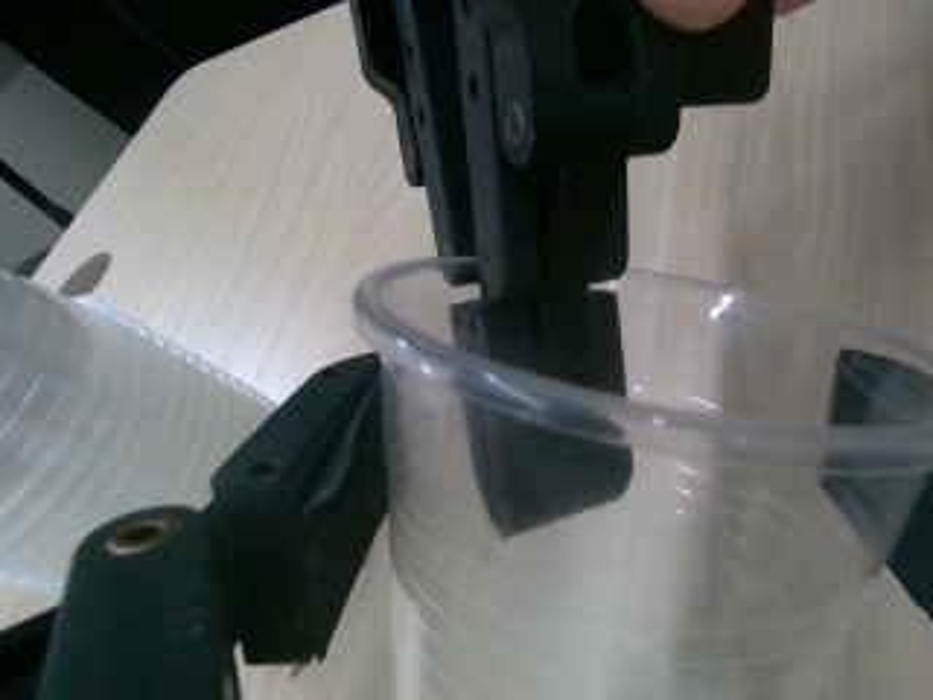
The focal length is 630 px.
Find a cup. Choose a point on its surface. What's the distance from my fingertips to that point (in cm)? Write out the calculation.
Where the fingertips would meet: pixel (606, 386), depth ≈ 11.2 cm
Cup: pixel (91, 424), depth ≈ 14.2 cm
Forward = object depth − fingertip depth = 14.2 − 11.2 = 3.0 cm
Right of the fingertips ≈ -11.4 cm
Down from the fingertips ≈ 1.1 cm
Distance = √(forward² + right² + down²) = √(3.0² + (-11.4)² + 1.1²) = 11.8 cm
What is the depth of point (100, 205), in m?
0.481
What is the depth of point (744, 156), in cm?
22.1
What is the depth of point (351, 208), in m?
0.316
